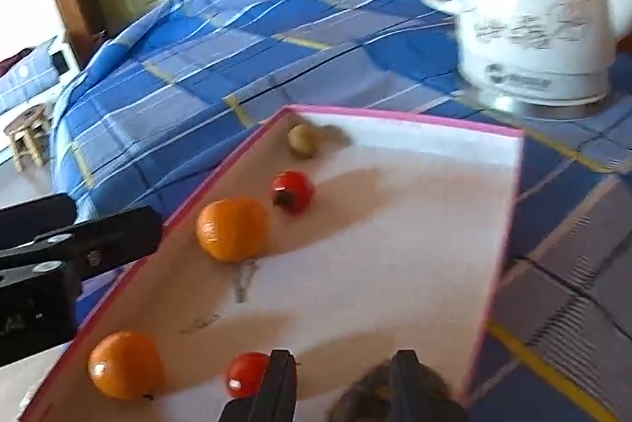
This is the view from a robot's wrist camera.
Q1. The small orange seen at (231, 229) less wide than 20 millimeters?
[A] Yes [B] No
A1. B

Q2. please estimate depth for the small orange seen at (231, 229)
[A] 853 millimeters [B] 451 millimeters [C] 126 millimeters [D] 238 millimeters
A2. D

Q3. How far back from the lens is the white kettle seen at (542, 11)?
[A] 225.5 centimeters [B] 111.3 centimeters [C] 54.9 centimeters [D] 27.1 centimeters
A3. D

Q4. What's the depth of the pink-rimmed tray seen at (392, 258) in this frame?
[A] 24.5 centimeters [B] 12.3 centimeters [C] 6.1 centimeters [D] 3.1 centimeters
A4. A

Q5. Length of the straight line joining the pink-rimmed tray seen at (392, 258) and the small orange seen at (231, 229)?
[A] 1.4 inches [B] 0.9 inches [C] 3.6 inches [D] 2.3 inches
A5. C

